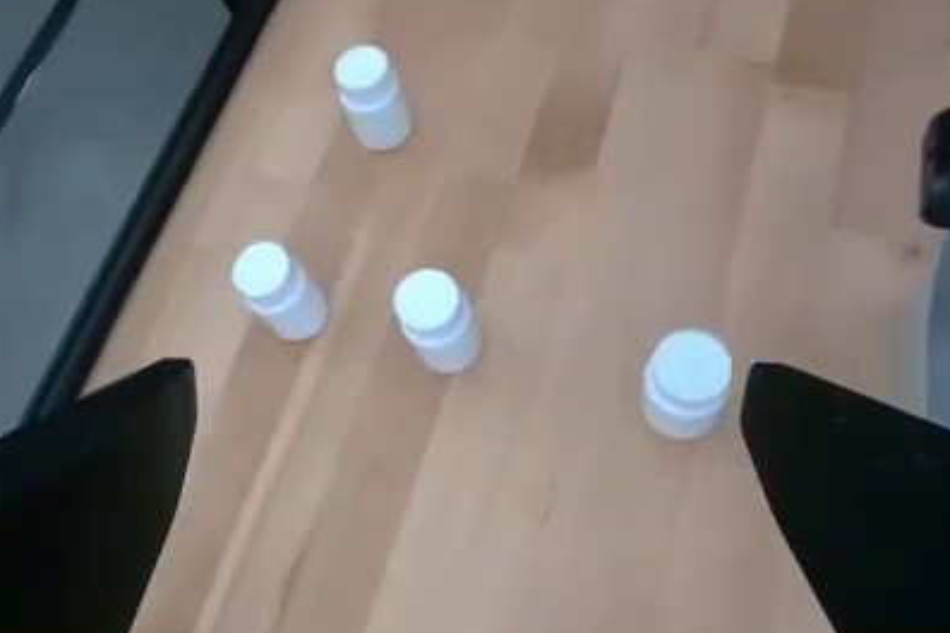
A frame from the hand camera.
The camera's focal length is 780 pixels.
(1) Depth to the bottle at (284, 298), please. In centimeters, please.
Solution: 46.2
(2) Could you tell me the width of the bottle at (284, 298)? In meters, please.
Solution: 0.038
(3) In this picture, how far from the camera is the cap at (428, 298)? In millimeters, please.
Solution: 421
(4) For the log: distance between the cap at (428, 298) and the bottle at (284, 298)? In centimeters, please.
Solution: 9.2
